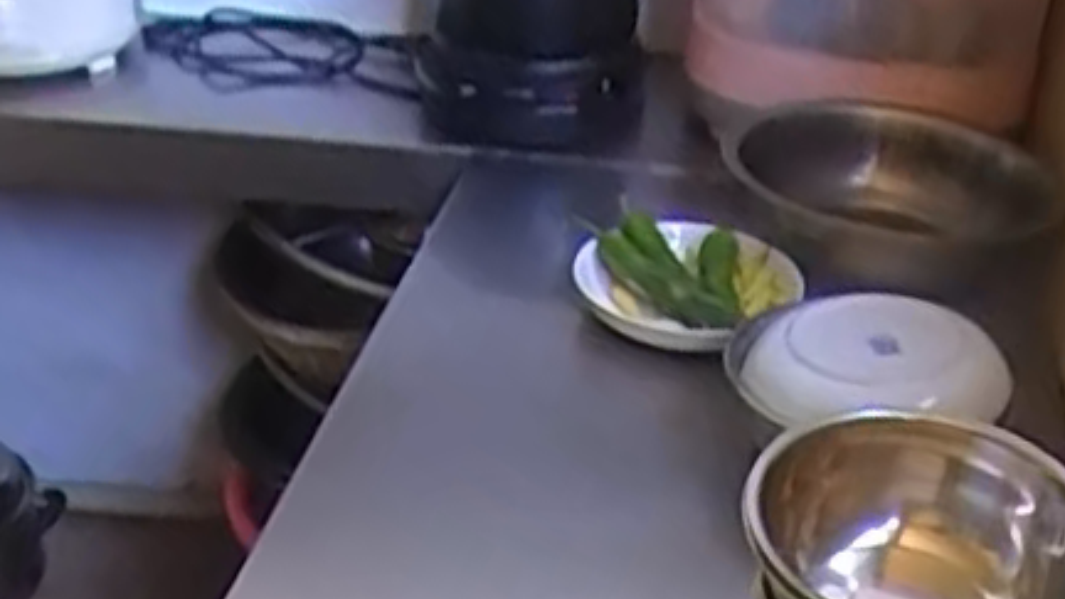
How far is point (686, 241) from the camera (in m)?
1.07
